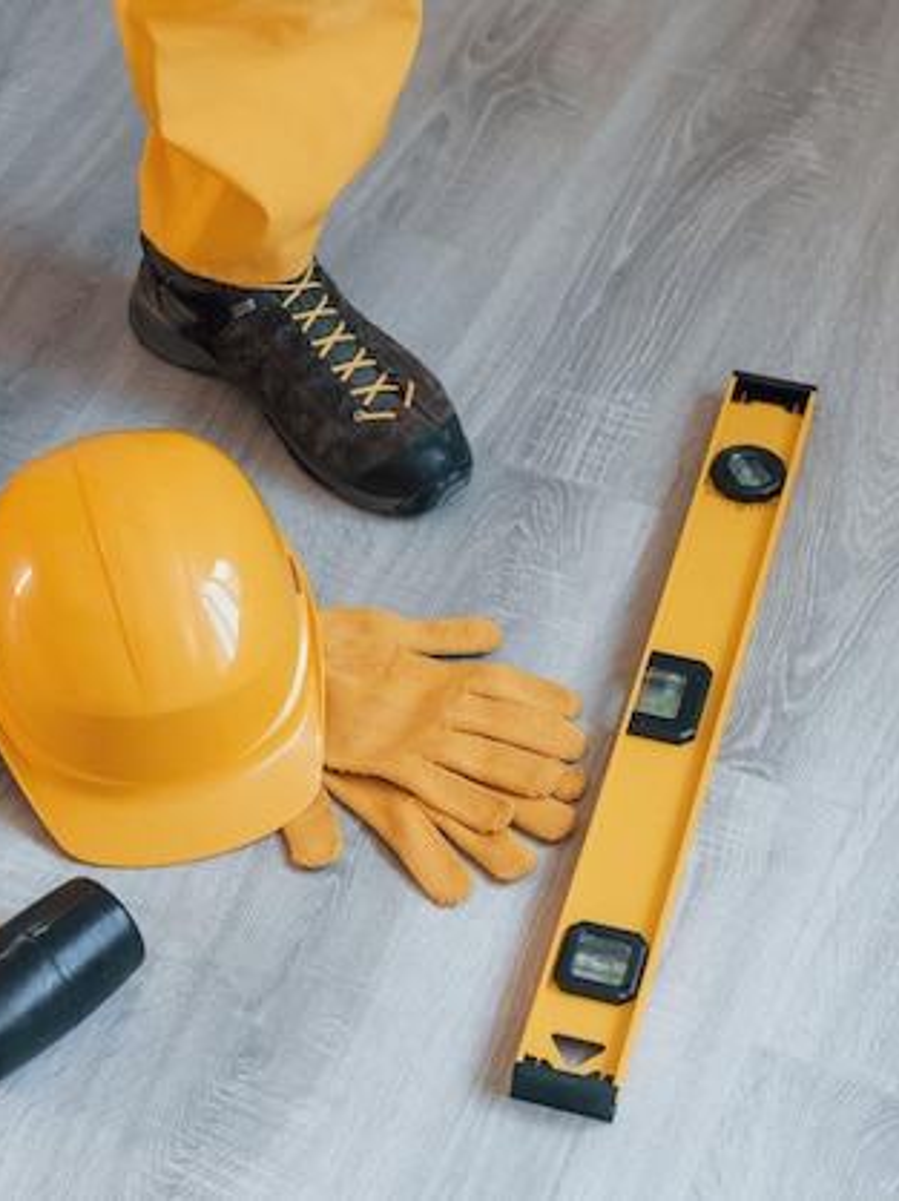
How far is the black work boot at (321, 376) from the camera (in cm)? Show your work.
Endpoints: (141, 236), (462, 485)
Actual span: about 36.1 cm
Span in the image = sqrt((462 - 141)^2 + (485 - 236)^2) = 406 px
Focal length: about 2350 px
Depth = focal length * actual span / span in the image = 2350 * 36.1 / 406 = 209.0 cm
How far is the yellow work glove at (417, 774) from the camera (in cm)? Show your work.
Endpoints: (282, 829), (574, 827)
Actual span: about 22.9 cm
Span in the image = sqrt((574 - 282)^2 + (829 - 827)^2) = 292 px
Depth = focal length * actual span / span in the image = 2350 * 22.9 / 292 = 184.3 cm
